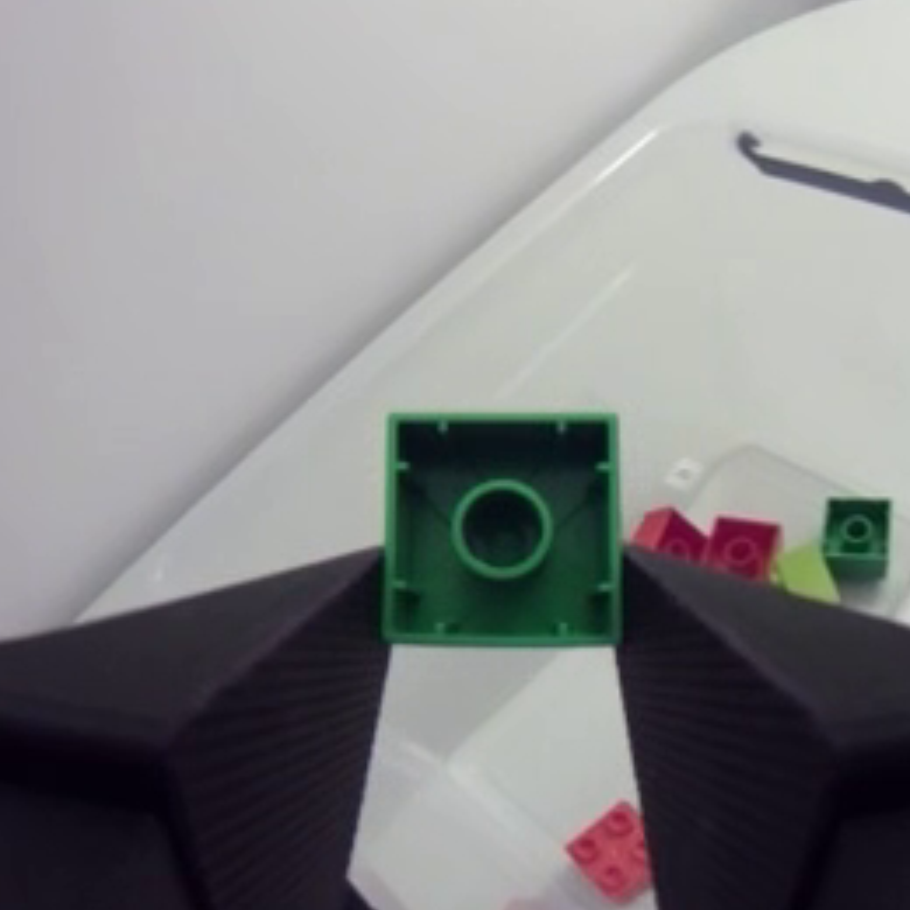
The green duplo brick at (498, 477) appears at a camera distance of four inches.
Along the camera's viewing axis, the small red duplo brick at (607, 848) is ten inches out.
